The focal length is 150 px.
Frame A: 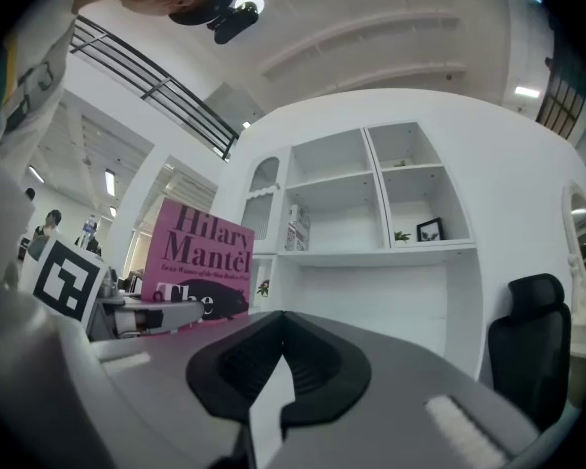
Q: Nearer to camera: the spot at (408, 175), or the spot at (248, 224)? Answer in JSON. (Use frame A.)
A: {"estimate": "spot at (408, 175)"}
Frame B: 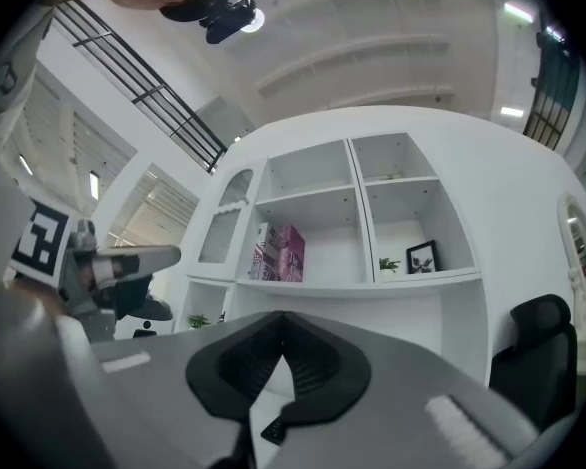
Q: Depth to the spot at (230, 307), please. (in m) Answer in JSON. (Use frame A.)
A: {"estimate_m": 0.206}
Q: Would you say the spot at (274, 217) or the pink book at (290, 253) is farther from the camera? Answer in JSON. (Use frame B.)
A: {"estimate": "spot at (274, 217)"}
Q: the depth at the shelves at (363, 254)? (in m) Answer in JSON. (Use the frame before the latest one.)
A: {"estimate_m": 0.467}
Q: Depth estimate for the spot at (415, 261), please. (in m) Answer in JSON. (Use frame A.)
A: {"estimate_m": 0.487}
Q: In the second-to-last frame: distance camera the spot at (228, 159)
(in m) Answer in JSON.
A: {"estimate_m": 2.190}
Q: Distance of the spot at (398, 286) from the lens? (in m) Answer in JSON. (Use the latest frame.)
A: {"estimate_m": 0.298}
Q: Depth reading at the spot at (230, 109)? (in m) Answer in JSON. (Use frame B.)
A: {"estimate_m": 2.879}
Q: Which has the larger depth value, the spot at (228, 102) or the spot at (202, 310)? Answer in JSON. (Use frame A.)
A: {"estimate": "spot at (228, 102)"}
